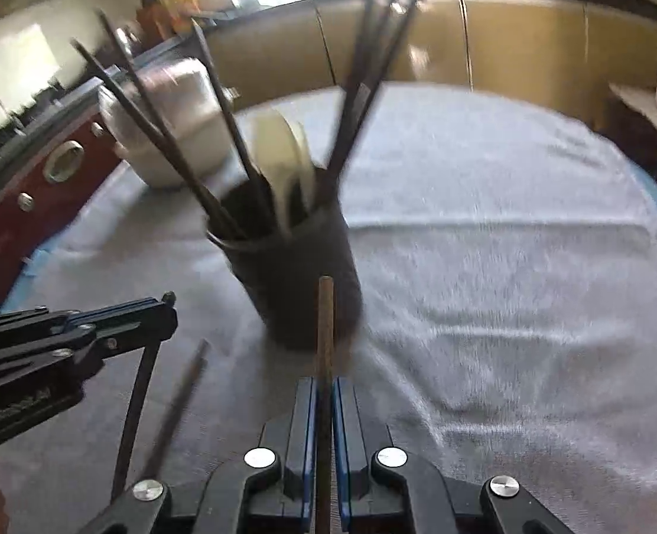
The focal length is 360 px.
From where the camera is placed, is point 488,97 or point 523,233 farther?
point 488,97

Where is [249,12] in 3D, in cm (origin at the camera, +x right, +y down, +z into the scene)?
(-23.1, -77.2, 87.7)

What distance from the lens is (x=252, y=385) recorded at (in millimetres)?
230

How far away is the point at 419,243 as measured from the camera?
0.29 meters

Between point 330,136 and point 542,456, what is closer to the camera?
point 542,456

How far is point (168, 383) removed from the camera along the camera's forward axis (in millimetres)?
243

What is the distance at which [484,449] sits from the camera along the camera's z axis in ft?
0.55

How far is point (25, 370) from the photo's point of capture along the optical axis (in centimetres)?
9.3

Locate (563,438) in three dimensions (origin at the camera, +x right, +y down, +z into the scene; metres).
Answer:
(0.135, 0.095, 0.158)

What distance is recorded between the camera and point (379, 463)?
74 mm

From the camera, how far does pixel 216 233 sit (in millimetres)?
200

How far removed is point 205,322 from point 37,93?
118.2 centimetres

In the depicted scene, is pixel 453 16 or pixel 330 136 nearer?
pixel 330 136

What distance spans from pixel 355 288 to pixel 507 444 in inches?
5.37

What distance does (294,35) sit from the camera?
924 millimetres

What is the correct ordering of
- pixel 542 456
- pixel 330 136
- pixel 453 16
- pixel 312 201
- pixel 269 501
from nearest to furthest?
pixel 269 501, pixel 542 456, pixel 312 201, pixel 330 136, pixel 453 16

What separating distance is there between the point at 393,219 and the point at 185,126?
0.909 feet

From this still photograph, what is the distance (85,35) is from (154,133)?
159.1 centimetres

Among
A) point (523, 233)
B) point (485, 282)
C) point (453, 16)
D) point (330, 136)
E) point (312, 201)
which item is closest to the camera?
point (312, 201)

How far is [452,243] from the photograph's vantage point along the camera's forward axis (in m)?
0.28

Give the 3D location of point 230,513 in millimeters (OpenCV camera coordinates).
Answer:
(-19, 48, 57)

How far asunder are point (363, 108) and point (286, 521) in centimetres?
16.0

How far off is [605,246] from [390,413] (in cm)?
22.9
